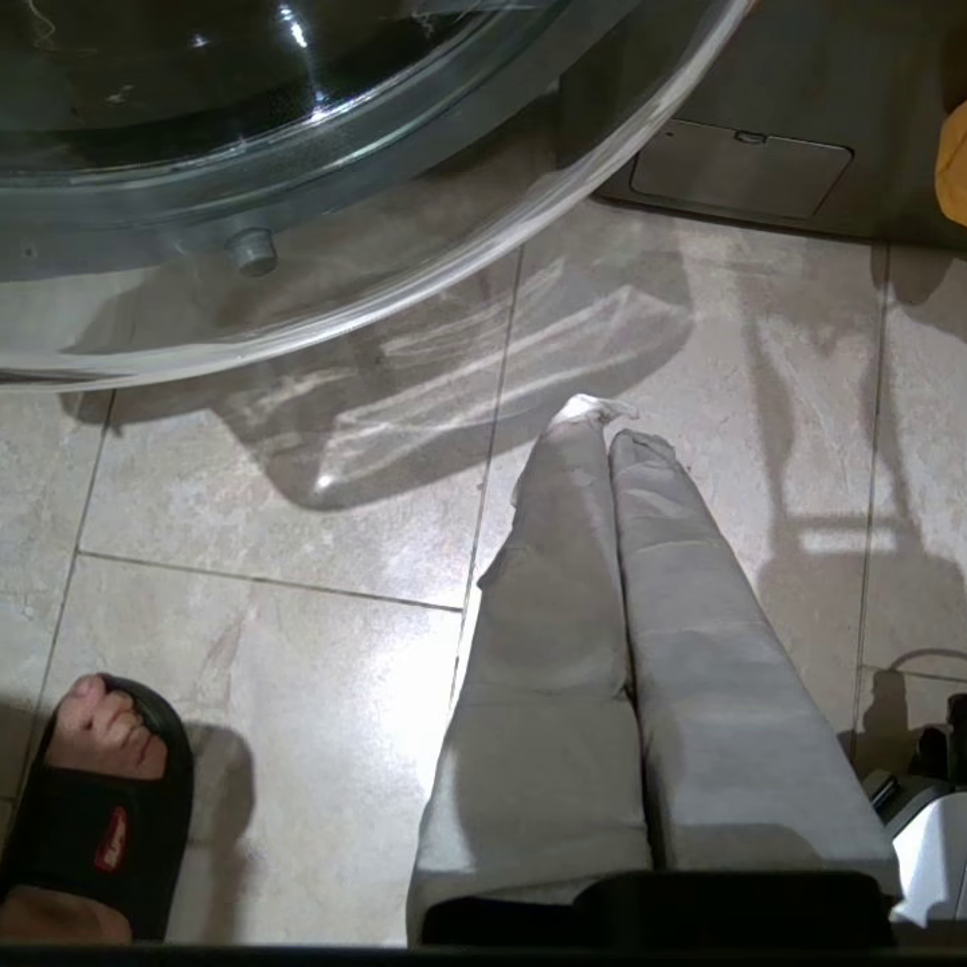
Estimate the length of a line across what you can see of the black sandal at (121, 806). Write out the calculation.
Physical size: about 12.4 cm
Opposite edges: (27, 781), (188, 825)
Apparent size = sqrt((188 - 27)^2 + (825 - 781)^2) = 167 px
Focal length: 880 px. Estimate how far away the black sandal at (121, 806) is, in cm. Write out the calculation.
Depth = focal length * physical size / apparent size = 880 * 12.4 / 167 = 65.3 cm
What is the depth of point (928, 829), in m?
0.47
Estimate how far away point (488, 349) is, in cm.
78.5
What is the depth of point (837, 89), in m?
0.61
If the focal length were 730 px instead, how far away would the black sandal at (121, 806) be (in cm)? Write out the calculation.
Depth = focal length * physical size / apparent size = 730 * 12.4 / 167 = 54.2 cm
